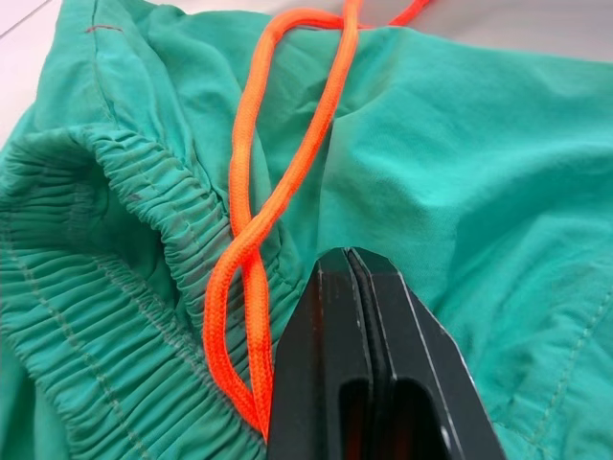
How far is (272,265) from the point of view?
9.3cm

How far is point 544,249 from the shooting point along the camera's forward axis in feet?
0.298

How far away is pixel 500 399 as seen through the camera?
0.250 ft

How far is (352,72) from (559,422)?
10.3cm

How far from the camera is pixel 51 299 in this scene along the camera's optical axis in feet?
0.279

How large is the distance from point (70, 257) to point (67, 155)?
0.080ft

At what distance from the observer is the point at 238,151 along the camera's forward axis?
0.101m

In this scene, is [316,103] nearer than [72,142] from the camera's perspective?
No

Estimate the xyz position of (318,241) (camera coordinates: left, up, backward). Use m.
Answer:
(-0.003, -0.003, -0.097)

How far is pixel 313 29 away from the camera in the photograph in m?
0.128

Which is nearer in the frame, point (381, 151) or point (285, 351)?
point (285, 351)

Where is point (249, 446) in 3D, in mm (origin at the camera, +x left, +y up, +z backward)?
(11, -43, -75)

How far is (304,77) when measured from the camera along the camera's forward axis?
120mm

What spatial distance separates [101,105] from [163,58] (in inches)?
1.85

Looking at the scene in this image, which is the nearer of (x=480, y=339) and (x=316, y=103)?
(x=480, y=339)

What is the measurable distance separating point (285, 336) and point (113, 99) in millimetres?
79

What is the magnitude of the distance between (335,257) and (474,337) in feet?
0.121

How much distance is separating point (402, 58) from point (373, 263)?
0.224 feet

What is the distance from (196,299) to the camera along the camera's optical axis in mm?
83

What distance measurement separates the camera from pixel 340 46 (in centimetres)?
11.7

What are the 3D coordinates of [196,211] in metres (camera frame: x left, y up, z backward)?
(0.025, 0.004, -0.088)
